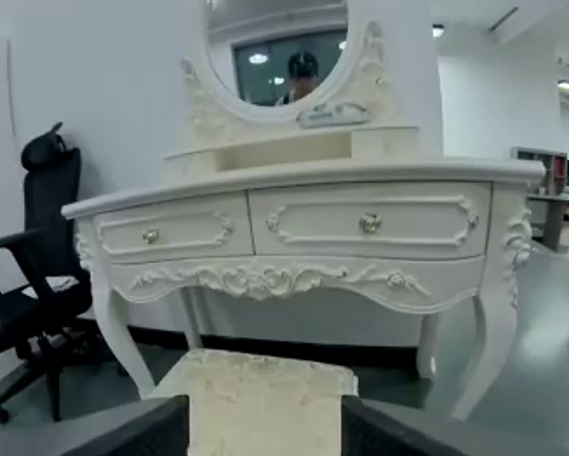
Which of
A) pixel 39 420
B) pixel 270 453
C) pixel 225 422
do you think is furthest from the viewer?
pixel 39 420

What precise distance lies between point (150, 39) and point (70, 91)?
470 mm

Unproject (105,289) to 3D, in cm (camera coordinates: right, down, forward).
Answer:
(-46.1, 14.7, 58.0)

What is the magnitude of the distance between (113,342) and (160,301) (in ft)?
1.616

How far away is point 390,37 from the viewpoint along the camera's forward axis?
681mm

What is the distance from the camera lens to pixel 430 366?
814 mm

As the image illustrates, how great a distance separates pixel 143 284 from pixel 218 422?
0.340 m

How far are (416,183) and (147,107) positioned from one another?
918mm

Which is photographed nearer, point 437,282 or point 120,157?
point 437,282

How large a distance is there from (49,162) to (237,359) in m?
1.187

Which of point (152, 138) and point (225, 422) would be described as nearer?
point (225, 422)

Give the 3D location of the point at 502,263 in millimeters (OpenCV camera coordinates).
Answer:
(370, 47, 380)

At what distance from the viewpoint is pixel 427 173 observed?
35.9 centimetres

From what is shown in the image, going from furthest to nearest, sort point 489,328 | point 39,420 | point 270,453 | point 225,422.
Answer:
point 39,420 > point 489,328 > point 225,422 > point 270,453

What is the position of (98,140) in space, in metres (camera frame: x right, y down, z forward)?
(-0.751, -0.387, 0.938)

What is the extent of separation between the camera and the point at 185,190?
18.07 inches

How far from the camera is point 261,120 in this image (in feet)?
2.579

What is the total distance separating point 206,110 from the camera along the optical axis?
816mm

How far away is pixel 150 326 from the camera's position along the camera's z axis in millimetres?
1156

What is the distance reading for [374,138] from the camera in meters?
0.638

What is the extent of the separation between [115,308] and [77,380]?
29.12 inches

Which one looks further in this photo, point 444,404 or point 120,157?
point 120,157

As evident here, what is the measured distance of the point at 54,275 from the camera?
92.1cm
